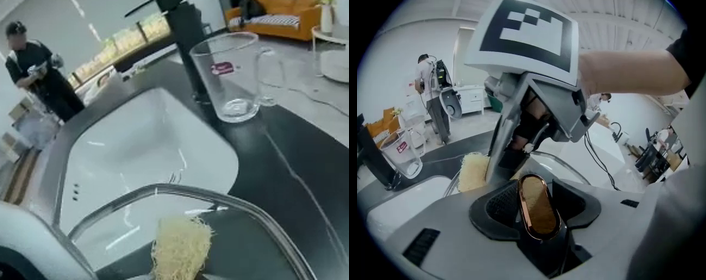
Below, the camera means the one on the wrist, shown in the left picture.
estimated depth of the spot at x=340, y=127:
0.996 m.
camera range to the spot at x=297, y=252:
0.098 m.
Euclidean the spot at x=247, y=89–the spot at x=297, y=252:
0.180 m.
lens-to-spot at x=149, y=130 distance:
0.529 m.
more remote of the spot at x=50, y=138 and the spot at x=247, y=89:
The spot at x=50, y=138.
